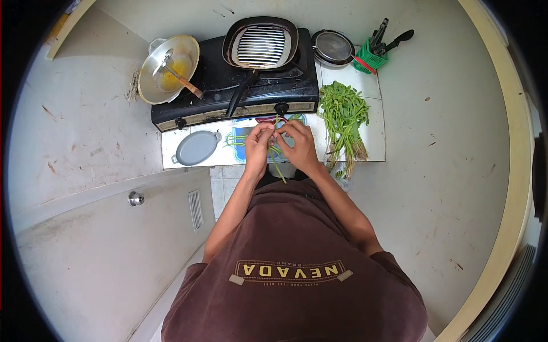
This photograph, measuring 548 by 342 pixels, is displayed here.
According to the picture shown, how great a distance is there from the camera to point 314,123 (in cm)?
70.8

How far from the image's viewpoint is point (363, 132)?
2.344 feet

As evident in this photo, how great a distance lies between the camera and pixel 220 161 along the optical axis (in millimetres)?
1610

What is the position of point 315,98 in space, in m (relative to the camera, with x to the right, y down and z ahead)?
(0.137, -0.289, 0.590)

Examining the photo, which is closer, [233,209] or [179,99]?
[233,209]

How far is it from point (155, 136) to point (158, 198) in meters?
0.36

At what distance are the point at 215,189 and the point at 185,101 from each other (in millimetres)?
1136

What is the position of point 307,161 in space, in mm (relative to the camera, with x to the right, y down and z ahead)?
(71, -38, 416)

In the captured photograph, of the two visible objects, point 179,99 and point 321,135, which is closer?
point 179,99

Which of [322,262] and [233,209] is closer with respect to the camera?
[322,262]

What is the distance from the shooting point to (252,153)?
16.44 inches

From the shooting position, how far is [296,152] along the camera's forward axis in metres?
0.41

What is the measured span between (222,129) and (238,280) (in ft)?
2.10

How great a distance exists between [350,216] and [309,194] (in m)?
0.13

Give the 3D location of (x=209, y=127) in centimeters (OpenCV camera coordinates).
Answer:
(-30.5, -22.2, 71.5)

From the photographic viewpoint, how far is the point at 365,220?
408 mm

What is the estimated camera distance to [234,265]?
0.25m

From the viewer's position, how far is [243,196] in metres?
0.43

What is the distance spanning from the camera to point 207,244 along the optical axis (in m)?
0.41

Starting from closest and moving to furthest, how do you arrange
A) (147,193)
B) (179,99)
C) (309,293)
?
1. (309,293)
2. (179,99)
3. (147,193)

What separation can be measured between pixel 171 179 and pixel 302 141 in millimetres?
872

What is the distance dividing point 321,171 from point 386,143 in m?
0.52

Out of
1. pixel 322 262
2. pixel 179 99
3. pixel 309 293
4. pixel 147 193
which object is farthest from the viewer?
pixel 147 193
